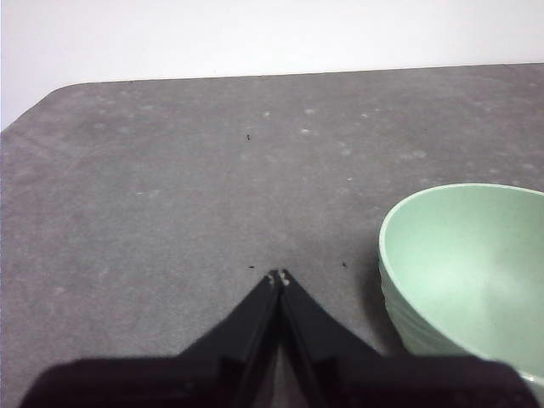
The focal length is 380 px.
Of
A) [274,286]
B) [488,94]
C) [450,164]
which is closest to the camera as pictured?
[274,286]

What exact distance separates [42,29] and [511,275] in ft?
2.617

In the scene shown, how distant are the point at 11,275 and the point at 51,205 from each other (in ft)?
0.330

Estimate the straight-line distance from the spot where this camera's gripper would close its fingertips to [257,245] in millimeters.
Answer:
196

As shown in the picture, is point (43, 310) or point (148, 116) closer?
point (43, 310)

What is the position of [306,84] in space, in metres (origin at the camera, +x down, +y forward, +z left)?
(-0.218, 0.702, -0.050)

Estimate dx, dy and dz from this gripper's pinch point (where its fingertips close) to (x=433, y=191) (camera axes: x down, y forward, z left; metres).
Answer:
(-0.035, 0.122, -0.102)

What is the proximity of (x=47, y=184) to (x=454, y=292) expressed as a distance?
411 mm

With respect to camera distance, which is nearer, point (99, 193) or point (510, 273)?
point (510, 273)

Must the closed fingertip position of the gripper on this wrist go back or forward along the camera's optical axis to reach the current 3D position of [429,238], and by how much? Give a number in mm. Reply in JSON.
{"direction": "forward", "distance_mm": 130}

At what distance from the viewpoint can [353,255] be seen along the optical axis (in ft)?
1.033

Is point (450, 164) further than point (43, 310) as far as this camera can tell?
Yes

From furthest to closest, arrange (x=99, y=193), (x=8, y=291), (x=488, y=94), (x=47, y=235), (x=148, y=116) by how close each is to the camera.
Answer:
(x=488, y=94)
(x=148, y=116)
(x=99, y=193)
(x=47, y=235)
(x=8, y=291)

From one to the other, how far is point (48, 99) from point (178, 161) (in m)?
0.361

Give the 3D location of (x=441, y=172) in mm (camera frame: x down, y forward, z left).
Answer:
(-36, 424, -178)

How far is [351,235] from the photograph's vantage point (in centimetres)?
33.7

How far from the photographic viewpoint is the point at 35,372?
0.766ft

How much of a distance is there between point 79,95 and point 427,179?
23.33 inches

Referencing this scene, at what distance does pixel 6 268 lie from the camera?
0.312 metres

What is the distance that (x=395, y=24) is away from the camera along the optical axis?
2.393ft

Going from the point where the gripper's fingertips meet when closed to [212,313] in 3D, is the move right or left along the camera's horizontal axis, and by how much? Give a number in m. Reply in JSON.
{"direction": "left", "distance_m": 0.046}

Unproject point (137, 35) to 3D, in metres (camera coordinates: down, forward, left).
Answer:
(-0.308, 0.704, 0.256)

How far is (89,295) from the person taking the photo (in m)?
0.285

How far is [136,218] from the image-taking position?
14.36 inches

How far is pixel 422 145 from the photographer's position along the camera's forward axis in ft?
1.574

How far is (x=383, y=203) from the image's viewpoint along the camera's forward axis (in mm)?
377

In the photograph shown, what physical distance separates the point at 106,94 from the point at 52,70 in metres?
0.143
